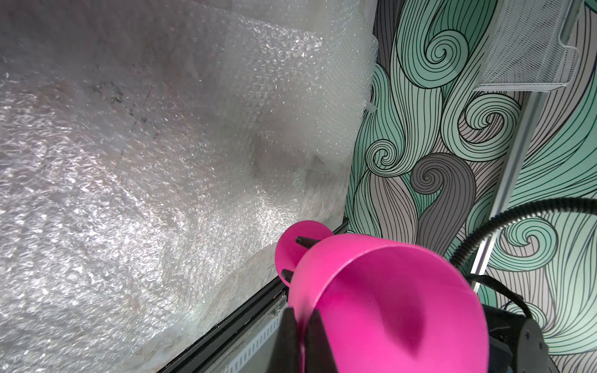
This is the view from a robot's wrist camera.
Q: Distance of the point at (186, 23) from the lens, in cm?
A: Approx. 21 centimetres.
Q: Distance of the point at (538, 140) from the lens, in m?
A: Approx. 0.55 metres.
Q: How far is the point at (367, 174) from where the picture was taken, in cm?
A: Approx. 77 centimetres.
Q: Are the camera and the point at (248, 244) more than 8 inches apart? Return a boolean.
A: True
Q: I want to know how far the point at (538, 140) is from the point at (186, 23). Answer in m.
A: Approx. 0.78 metres.
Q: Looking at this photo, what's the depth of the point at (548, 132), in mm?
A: Approx. 537 millimetres.
